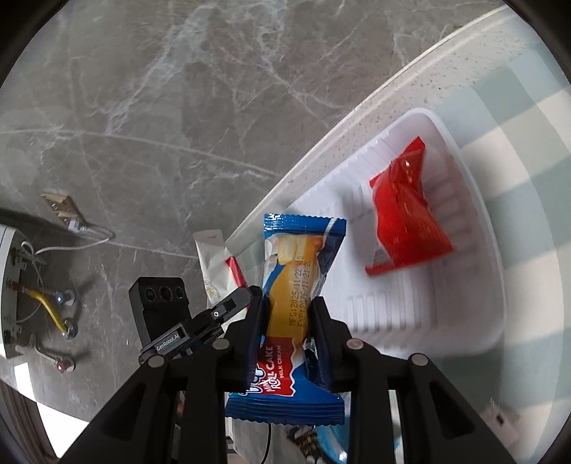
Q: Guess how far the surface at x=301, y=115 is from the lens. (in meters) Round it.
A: 0.19 meters
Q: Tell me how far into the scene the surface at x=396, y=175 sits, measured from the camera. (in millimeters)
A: 136 millimeters
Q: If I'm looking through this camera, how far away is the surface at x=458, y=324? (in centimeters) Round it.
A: 12 centimeters
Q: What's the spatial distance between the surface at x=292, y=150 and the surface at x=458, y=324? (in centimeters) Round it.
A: 24 centimeters
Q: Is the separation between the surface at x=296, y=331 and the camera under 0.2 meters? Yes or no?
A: yes
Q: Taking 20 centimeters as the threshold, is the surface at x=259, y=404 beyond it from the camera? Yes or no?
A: no
